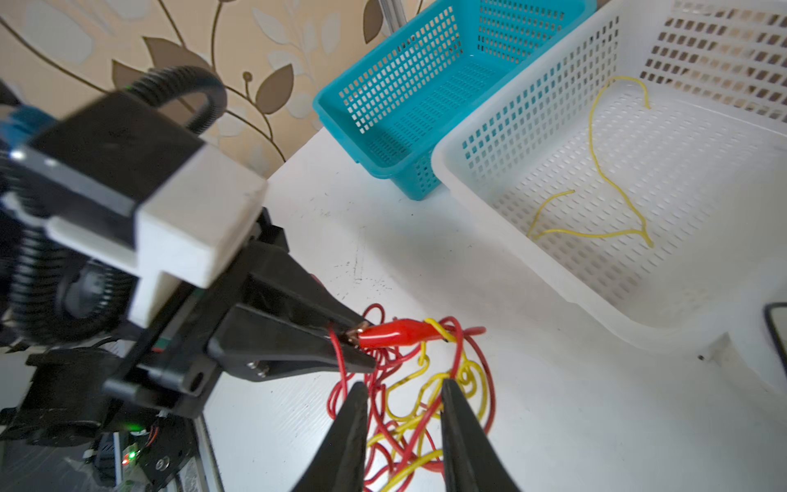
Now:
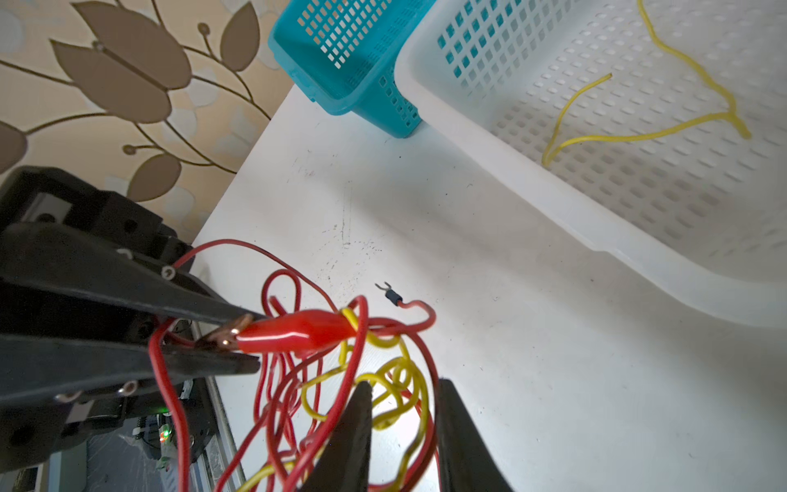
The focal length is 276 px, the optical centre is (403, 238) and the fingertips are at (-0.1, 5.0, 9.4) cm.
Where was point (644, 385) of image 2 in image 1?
[595, 406]
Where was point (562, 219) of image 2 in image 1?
[549, 280]
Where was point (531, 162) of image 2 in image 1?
[526, 238]
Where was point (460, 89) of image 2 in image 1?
[471, 176]
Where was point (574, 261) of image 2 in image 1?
[545, 312]
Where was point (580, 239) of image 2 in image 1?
[559, 292]
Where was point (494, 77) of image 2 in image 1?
[494, 172]
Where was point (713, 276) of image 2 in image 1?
[641, 326]
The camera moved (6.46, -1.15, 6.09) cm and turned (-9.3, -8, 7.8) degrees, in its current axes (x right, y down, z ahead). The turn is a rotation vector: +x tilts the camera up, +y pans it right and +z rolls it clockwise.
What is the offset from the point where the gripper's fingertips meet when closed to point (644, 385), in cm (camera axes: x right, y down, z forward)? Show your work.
Match in image 1: (595, 406)
Lens distortion: small, but non-square pixels can throw off triangulation
Depth ≈ 17.4 cm
Right of the camera ≈ 15.2 cm
Down from the camera ≈ 8.7 cm
From the fingertips = (right, down, depth) − fingertips = (15.2, 8.7, 17.4) − (-0.1, 5.0, 9.4) = (15.3, 3.7, 8.0) cm
Is that point where the fingertips would close? no
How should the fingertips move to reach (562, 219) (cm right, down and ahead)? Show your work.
Match in image 1: (549, 280)
Lens distortion: small
With the camera's turn undone = (549, 280) rotated by (9.3, 8, -7.8) degrees = (603, 212)
Disparity in x = 603 − 562 = 41 px
Pixels from centre = 603 − 403 = 200 px
Depth = (focal length × move right − pixels from centre × move ahead) ÷ disparity = (276 × 6.46 − 200 × 6.09) ÷ 41 = (1782.96 − 1218) ÷ 41 = 564.96 ÷ 41 = 13.8 cm
Right of the camera = (x − centre x) × depth ÷ focal length = (562 − 403) × 13.8 ÷ 276 = 8.0 cm
Down from the camera = (y − centre y) × depth ÷ focal length = (219 − 238) × 13.8 ÷ 276 = -0.9 cm
From the fingertips = (right, down, depth) − fingertips = (8.0, -0.9, 13.8) − (-0.1, 5.0, 9.4) = (8.1, -5.9, 4.4) cm
Is that point where the fingertips would close? no
